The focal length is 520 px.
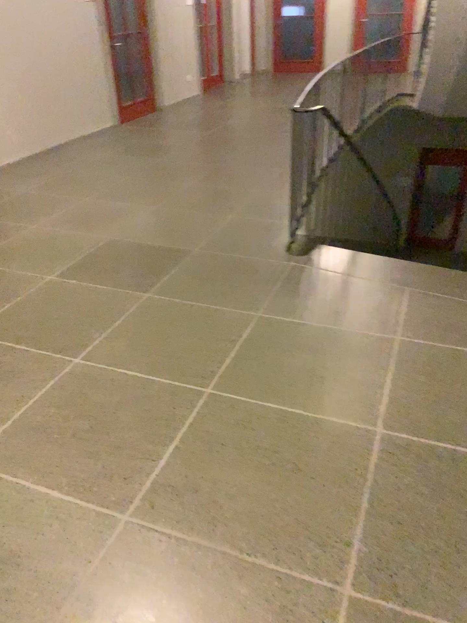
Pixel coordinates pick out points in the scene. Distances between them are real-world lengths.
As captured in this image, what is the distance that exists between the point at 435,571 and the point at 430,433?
57 cm

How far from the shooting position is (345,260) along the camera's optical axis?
3307 mm

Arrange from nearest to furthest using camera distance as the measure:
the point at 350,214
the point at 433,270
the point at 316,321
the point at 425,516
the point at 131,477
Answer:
the point at 425,516 → the point at 131,477 → the point at 316,321 → the point at 433,270 → the point at 350,214

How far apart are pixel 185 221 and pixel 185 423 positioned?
2232 millimetres

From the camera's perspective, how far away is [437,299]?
9.28 feet

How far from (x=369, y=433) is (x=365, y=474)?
209 mm

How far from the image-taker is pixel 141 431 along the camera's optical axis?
204 cm

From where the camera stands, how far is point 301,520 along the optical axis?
1659 mm

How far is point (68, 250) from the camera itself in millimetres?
3588

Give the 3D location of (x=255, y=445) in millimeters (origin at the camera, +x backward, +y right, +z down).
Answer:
(-1951, 86, 530)

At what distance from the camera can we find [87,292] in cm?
306

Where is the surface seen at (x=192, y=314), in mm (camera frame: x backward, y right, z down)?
(-2799, -218, 50)

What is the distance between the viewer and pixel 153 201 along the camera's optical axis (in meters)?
4.38

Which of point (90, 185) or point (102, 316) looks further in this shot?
point (90, 185)

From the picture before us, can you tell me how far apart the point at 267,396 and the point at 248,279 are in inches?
42.4

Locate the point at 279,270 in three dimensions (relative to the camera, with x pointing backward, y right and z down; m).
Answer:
(-3.23, 0.29, -0.22)

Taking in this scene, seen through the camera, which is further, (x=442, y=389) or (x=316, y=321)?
(x=316, y=321)

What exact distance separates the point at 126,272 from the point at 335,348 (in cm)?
146

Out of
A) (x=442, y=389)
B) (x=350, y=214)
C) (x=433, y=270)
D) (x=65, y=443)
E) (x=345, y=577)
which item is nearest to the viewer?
(x=345, y=577)

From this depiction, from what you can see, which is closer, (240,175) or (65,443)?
(65,443)

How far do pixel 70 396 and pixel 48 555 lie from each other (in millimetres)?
756

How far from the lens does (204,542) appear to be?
160cm

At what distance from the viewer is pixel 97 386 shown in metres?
2.28
